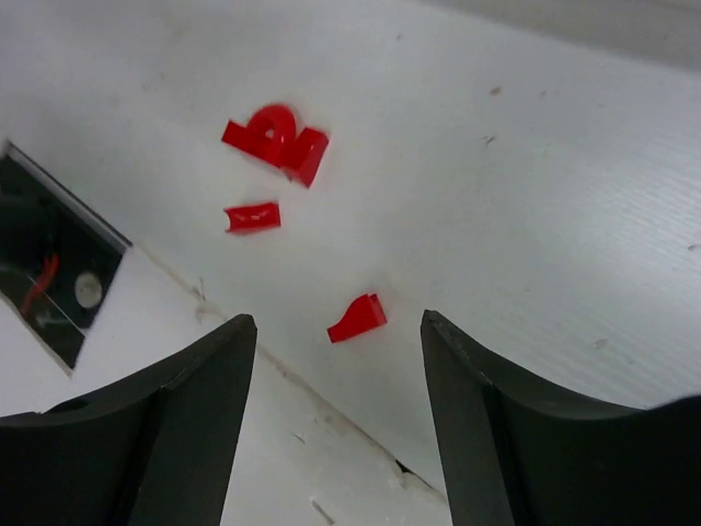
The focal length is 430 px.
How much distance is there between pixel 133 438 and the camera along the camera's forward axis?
0.226ft

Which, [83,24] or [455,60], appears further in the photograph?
[83,24]

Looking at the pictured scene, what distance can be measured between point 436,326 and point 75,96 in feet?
1.332

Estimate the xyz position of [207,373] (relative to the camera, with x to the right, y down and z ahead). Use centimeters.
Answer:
(-3.5, 2.5, 10.3)

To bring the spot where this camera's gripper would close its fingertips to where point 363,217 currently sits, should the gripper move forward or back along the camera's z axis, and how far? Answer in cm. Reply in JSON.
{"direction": "forward", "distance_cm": 11.5}

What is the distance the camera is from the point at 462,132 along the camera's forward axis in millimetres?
243

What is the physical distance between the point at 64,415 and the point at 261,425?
232 millimetres

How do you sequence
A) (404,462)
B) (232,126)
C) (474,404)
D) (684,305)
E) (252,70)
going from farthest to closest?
(252,70) > (232,126) > (404,462) > (684,305) > (474,404)

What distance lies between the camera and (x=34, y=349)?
37.9cm

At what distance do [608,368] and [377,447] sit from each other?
5.16 inches

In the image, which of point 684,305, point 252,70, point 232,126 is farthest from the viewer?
point 252,70

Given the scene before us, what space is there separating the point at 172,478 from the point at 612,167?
0.747ft

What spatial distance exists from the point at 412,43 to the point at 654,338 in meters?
0.206

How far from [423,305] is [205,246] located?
164 millimetres

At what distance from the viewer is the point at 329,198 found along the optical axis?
27.4 cm

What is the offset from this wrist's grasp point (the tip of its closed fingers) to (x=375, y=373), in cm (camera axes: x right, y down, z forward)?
(1.8, 4.4, 10.7)

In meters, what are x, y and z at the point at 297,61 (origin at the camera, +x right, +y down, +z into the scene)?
(-0.037, -0.137, 0.289)

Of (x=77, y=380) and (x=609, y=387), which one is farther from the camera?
(x=77, y=380)

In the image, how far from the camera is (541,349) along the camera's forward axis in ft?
0.725

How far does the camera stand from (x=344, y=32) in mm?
276

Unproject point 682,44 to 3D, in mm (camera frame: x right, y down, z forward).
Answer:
(157, -105, 204)

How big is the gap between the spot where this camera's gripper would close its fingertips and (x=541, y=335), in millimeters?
126

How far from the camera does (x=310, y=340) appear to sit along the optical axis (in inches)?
10.79

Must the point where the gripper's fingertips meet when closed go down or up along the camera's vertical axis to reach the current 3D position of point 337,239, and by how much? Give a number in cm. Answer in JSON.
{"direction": "up", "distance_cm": 3.6}

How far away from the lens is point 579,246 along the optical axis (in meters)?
0.217

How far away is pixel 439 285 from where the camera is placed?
0.799 ft

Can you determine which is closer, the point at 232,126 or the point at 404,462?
the point at 404,462
